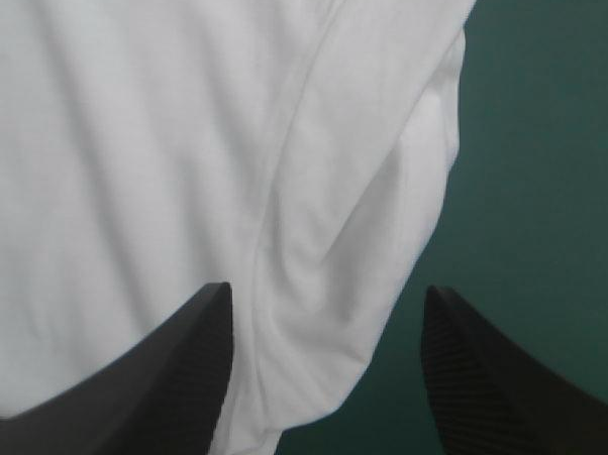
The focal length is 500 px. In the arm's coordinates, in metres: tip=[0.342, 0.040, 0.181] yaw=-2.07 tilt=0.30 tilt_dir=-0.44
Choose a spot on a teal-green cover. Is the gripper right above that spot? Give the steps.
Teal-green cover: pixel (555, 121)
Spot straight below the gripper: (328, 248)
Error right in the picture ≈ 0.098 m
Error up in the picture ≈ 0.058 m
Picture right, in the arm's axes = (cos(yaw), sin(yaw)) = (cos(-2.07), sin(-2.07)) = (-0.479, -0.878)
Picture up, in the arm's axes = (-sin(yaw), cos(yaw)) = (0.878, -0.479)
Move = error right · picture right + error up · picture up = 0.098 · (-0.479, -0.878) + 0.058 · (0.878, -0.479) = (0.004, -0.114) m
Goal = tip + move = (0.342, 0.040) + (0.004, -0.114) = (0.346, -0.074) m
Length of the move = √(0.004² + (-0.114)²) = 0.114 m
Lined up (within 0.02 m)? 0.114 ≥ 0.02, so no
